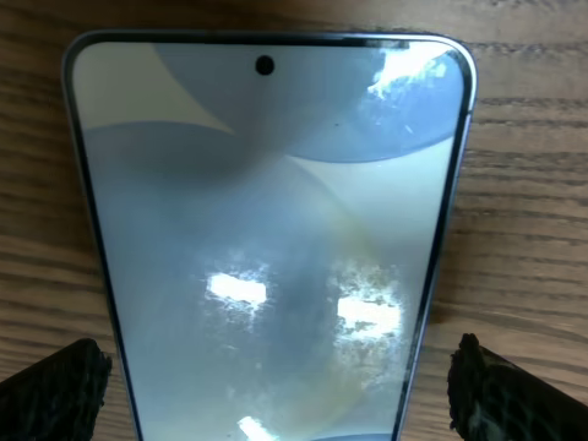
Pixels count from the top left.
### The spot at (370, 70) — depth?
approximately 7.0 cm

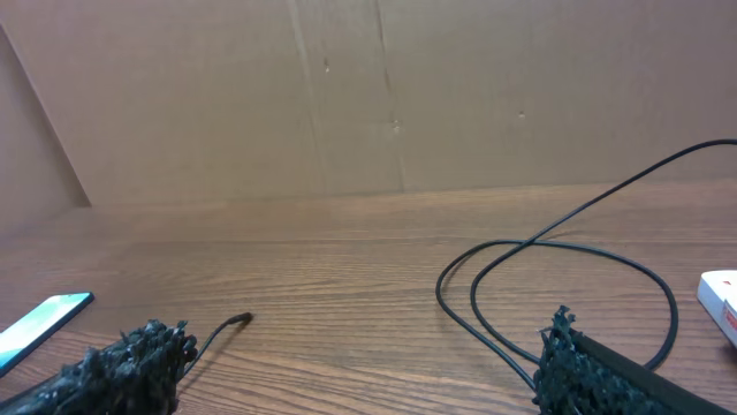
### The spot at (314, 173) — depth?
approximately 70.0 cm

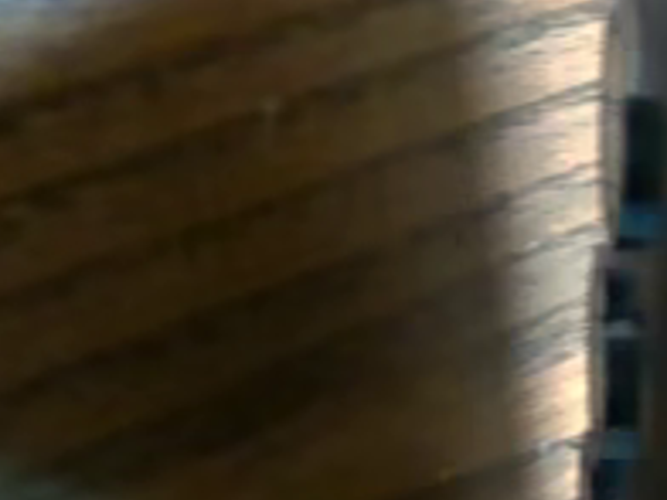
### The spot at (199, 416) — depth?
approximately 9.0 cm

